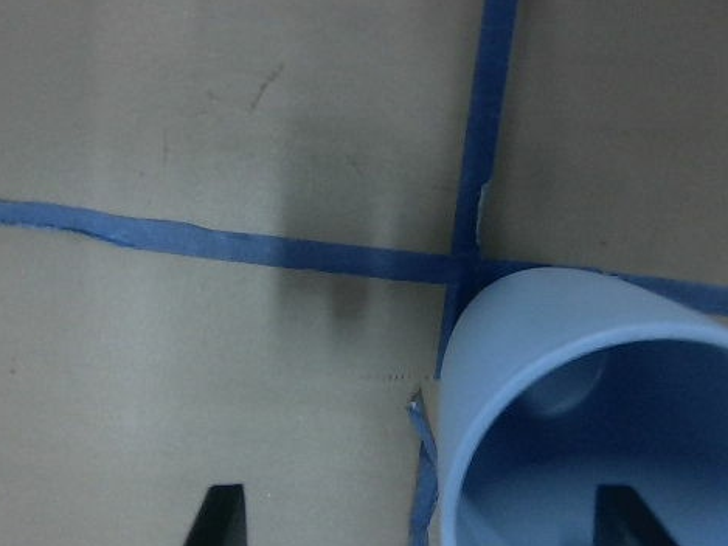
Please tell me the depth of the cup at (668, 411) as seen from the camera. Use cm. 20.1 cm
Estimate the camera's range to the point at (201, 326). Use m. 0.239 m
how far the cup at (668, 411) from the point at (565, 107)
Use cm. 9.4 cm
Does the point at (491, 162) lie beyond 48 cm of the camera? no
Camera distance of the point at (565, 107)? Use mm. 221 mm
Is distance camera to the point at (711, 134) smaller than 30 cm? yes
